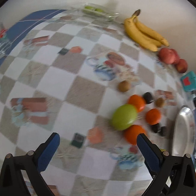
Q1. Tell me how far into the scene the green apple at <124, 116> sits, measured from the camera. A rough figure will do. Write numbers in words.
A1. Fourteen centimetres

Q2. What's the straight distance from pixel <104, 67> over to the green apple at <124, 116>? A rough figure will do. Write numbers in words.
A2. Twelve centimetres

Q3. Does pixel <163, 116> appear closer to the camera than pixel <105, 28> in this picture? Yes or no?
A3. Yes

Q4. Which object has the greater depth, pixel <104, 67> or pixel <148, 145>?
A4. Pixel <104, 67>

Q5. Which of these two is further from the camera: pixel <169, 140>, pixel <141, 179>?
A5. Pixel <169, 140>

